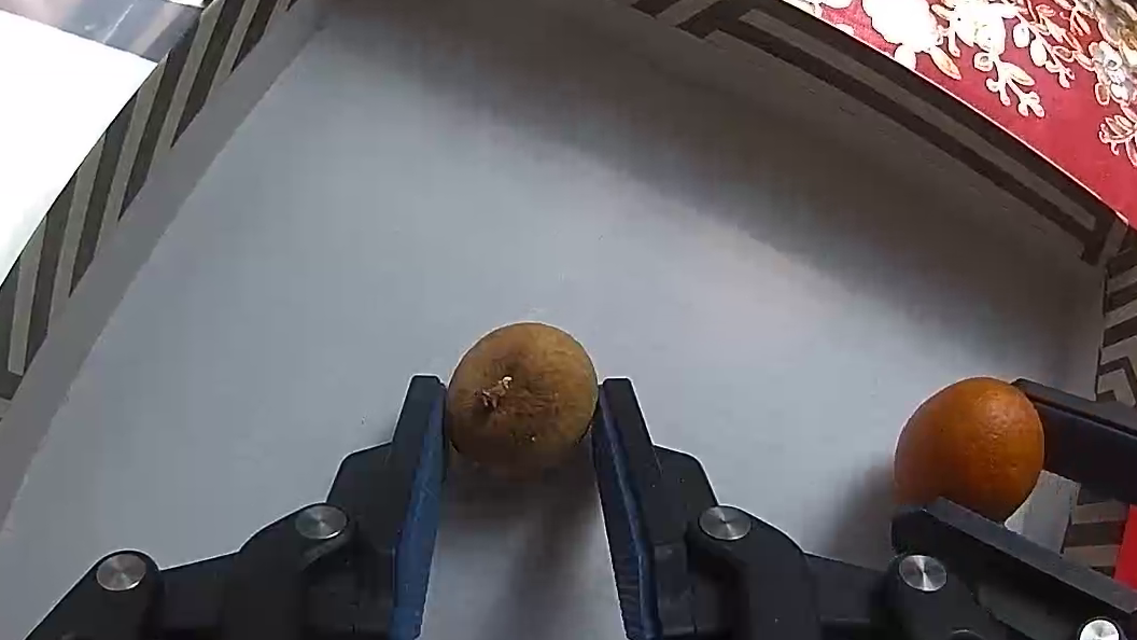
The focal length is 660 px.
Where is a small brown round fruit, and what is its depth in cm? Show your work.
Pixel: (522, 397)
Edges: (521, 323), (521, 471)
Size in the image = 471 - 323 = 148 px
Physical size ≈ 2.5 cm
Depth = focal length × physical size / size in the image = 660 × 2.5 / 148 = 11.1 cm
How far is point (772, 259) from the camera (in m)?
0.143
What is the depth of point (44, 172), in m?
1.030
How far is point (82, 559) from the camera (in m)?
0.112
